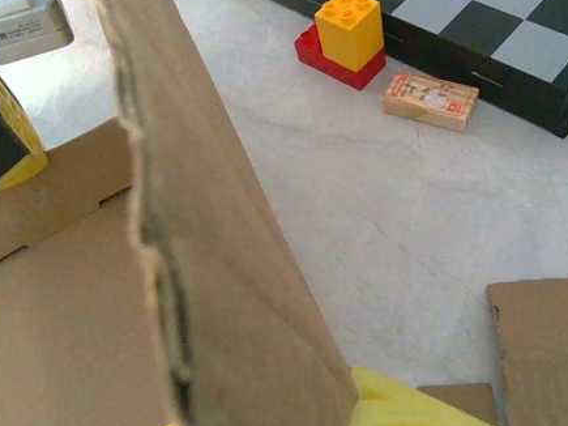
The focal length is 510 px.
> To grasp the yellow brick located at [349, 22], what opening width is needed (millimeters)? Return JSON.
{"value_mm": 54}
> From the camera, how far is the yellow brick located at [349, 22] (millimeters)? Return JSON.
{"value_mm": 335}
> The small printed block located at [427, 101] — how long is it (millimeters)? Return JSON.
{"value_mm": 59}
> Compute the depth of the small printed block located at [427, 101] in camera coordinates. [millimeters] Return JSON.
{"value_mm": 345}
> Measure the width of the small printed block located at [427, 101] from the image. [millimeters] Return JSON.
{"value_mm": 30}
